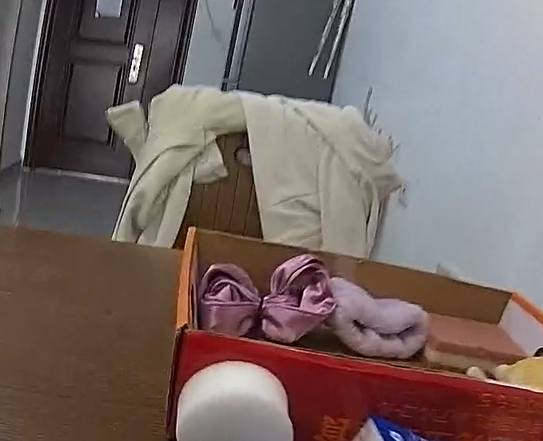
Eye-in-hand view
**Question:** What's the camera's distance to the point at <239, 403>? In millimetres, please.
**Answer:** Around 284 mm.

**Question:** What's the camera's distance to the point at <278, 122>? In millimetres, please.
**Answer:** Around 1191 mm.

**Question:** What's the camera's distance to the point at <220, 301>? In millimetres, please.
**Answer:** Around 459 mm.

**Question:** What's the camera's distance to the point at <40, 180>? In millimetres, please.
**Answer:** Around 4174 mm.

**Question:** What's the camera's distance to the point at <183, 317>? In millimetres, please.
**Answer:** Around 314 mm.

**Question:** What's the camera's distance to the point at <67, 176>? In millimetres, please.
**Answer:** Around 4443 mm.

